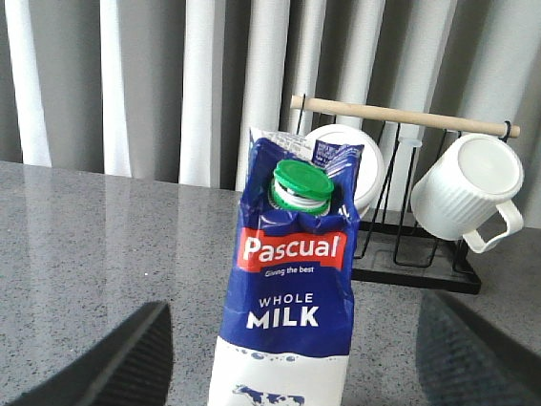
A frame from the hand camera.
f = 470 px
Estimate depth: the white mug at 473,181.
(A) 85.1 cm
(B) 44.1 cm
(B) 44.1 cm
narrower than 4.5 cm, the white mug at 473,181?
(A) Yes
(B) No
(B) No
